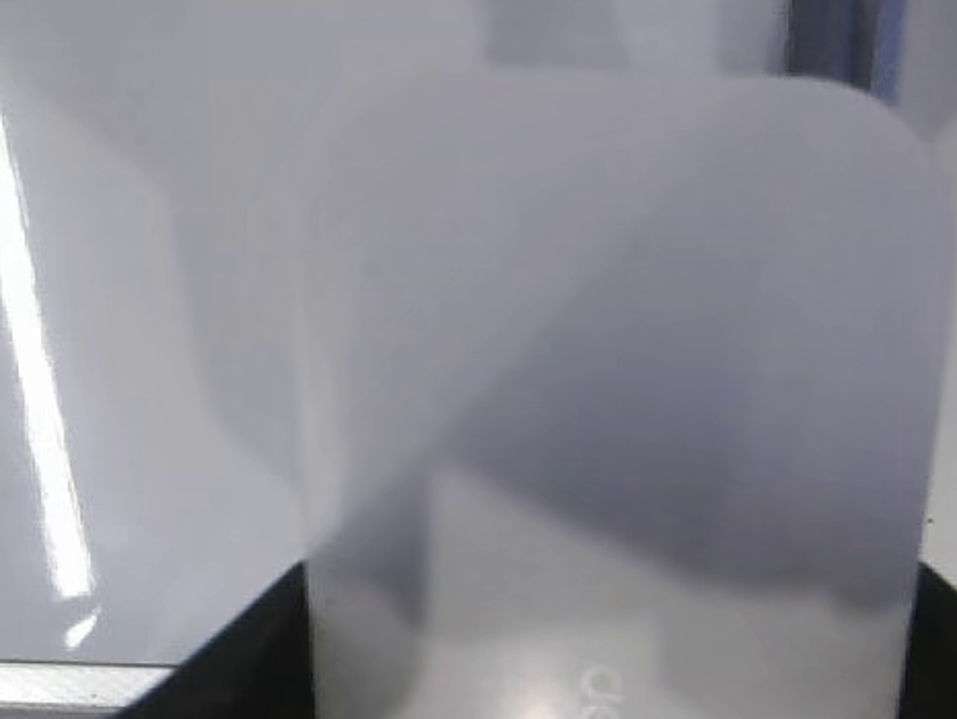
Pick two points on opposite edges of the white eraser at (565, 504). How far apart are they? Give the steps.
Physical size ~ 6.0 cm
Endpoints: (330, 503), (925, 506)
Size in the image = sqrt((925 - 330)**2 + (506 - 503)**2) = 595 px
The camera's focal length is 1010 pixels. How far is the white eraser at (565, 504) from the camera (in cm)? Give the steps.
Distance from the camera = focal length * physical size / size in the image = 1010 * 6.0 / 595 = 10.2 cm
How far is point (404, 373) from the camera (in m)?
0.098
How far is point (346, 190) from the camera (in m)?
0.095
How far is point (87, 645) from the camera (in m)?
0.213
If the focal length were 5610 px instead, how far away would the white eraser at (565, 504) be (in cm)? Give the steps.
Distance from the camera = focal length * physical size / size in the image = 5610 * 6.0 / 595 = 56.6 cm
